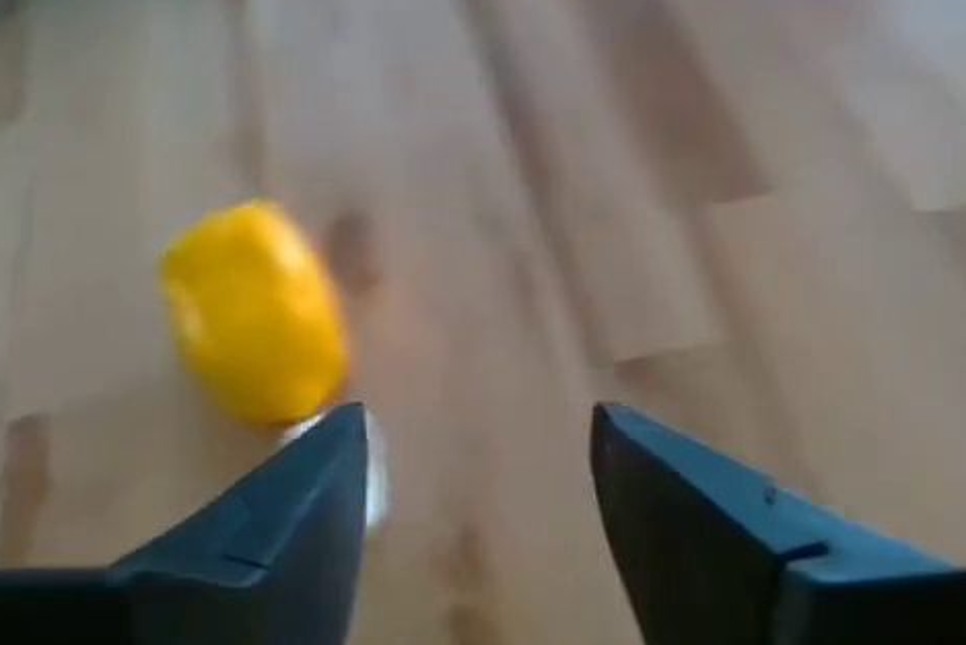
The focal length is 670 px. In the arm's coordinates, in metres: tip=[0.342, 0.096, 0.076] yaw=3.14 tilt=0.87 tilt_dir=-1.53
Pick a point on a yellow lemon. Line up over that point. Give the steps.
Yellow lemon: at (244, 277)
Where the gripper would land: (485, 536)
Gap right in the image ≈ -0.060 m
Gap up in the image ≈ 0.055 m
Image right, in the arm's axes = (cos(yaw), sin(yaw)) = (cos(3.14), sin(3.14)) = (-1.000, 0.002)
Image up, in the arm's axes = (-sin(yaw), cos(yaw)) = (-0.002, -1.000)
Move = gap right × image right + gap up × image up = -0.060 × (-1.000, 0.002) + 0.055 × (-0.002, -1.000) = (0.060, -0.055) m
Goal = tip + move = (0.342, 0.096) + (0.060, -0.055) = (0.402, 0.041) m
Distance to move = √(0.060² + (-0.055)²) = 0.081 m
Lined up before the move (within 0.02 m)? 0.081 ≥ 0.02, so no
